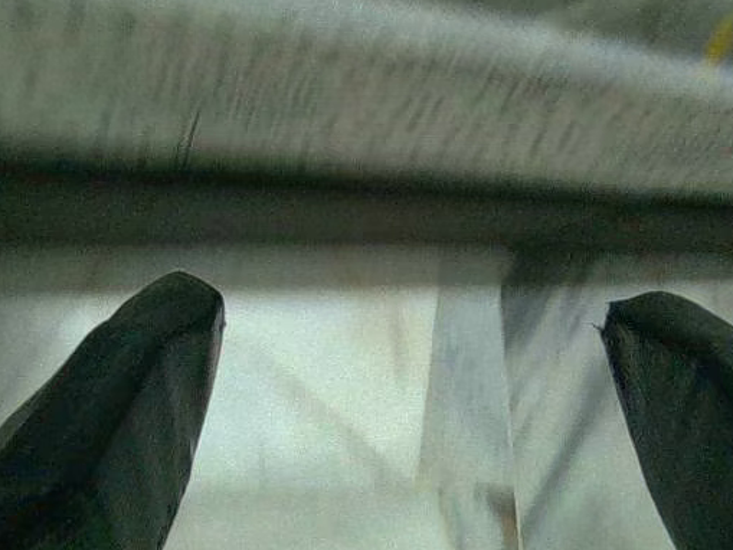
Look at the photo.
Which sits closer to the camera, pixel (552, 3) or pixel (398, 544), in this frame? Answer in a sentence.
The nearer one is pixel (552, 3).
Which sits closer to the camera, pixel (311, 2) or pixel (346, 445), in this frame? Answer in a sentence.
The nearer one is pixel (311, 2).
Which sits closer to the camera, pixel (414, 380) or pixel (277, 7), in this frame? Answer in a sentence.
The nearer one is pixel (277, 7).
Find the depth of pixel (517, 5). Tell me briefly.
Roughly 217 mm from the viewpoint.
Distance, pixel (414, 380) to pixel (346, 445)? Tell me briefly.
Close to 101 mm.
